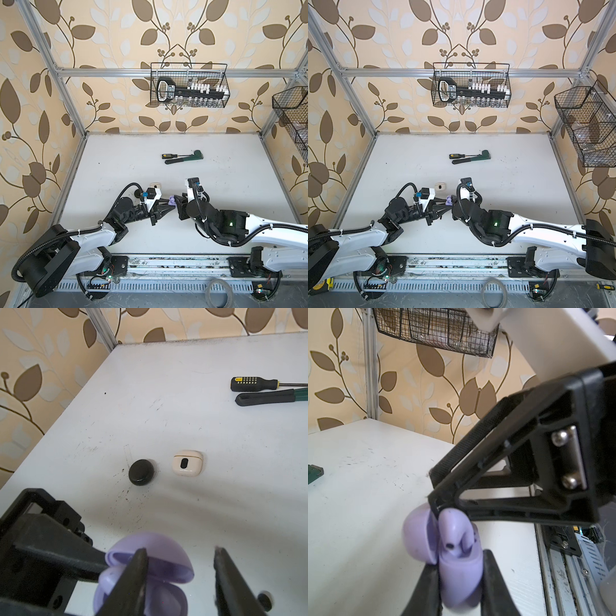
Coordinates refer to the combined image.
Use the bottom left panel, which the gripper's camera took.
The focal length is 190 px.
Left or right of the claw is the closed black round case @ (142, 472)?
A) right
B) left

B) left

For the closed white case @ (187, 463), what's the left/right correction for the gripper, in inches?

right by 0.6 in

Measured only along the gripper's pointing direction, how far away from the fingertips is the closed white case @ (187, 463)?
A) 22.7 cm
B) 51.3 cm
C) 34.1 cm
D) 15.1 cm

A) 22.7 cm

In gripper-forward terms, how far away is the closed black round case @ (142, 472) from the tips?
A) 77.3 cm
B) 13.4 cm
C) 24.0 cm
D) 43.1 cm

C) 24.0 cm

